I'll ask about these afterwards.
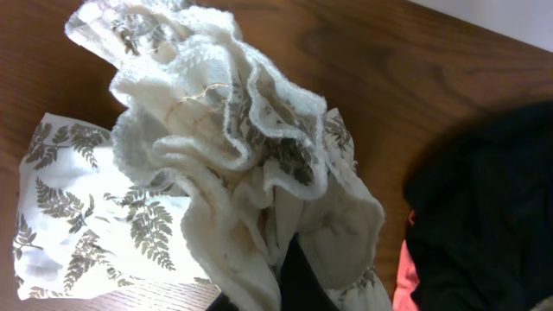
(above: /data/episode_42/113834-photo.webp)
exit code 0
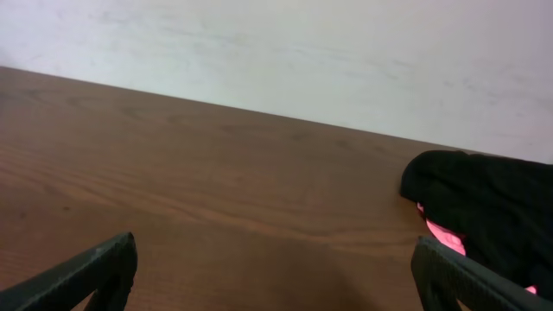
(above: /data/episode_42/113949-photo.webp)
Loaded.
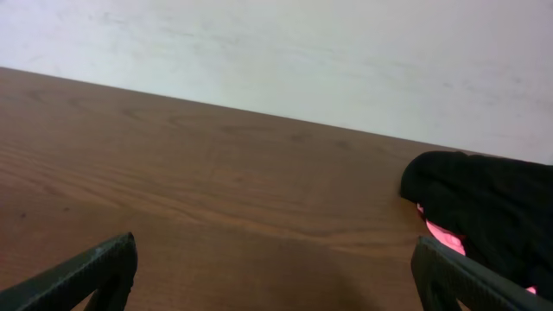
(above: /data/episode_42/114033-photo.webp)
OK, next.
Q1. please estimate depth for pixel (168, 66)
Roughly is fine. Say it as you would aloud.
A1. Sixty centimetres.

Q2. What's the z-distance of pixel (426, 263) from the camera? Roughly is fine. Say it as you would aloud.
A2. Nine centimetres.

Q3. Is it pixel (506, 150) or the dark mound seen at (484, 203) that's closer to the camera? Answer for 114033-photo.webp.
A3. The dark mound seen at (484, 203).

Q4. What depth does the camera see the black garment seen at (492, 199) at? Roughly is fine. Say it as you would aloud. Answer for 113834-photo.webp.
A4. Thirty-one centimetres.

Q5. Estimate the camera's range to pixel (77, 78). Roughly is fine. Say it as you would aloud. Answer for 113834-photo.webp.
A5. Thirty-two centimetres.

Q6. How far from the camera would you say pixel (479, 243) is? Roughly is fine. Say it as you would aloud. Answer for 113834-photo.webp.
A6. Thirty centimetres.

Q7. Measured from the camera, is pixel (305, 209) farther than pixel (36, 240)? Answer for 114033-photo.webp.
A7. Yes.

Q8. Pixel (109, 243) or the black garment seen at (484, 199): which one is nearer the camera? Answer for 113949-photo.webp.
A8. Pixel (109, 243).

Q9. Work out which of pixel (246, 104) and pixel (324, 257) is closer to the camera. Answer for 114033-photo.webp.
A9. Pixel (324, 257).

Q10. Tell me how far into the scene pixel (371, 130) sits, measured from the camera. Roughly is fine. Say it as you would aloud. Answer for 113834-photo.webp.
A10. Thirty-four centimetres.

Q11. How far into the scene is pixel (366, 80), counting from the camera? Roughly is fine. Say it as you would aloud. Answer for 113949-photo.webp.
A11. Fifty-six centimetres.

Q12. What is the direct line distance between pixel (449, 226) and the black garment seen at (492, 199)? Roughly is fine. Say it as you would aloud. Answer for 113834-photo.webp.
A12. Six centimetres.

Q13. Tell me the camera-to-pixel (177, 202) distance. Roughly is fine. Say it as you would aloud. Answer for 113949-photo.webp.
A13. Thirty-four centimetres.

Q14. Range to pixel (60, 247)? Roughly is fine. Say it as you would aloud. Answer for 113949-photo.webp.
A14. Twenty-seven centimetres.

